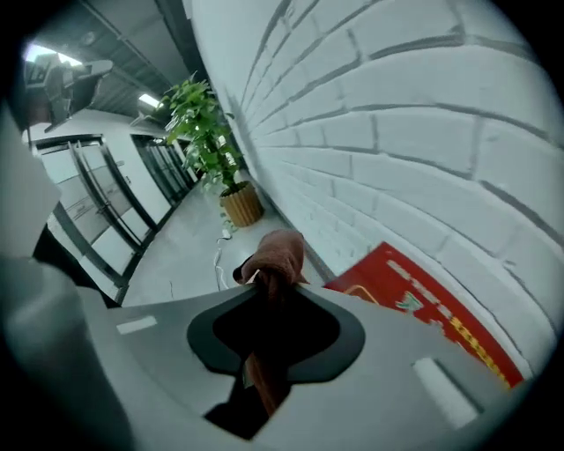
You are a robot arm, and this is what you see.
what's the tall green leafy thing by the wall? a potted plant
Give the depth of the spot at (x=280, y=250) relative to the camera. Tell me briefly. Maybe 10.5cm.
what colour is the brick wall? The brick wall is white.
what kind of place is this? an indoor office corridor
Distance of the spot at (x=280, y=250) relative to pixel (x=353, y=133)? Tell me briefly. About 20.6cm apart.
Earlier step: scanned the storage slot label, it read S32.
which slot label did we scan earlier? The slot label scanned earlier was S32.
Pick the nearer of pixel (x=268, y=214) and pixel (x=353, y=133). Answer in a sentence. Pixel (x=353, y=133) is nearer.
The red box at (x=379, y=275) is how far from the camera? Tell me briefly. Maybe 12.0cm.
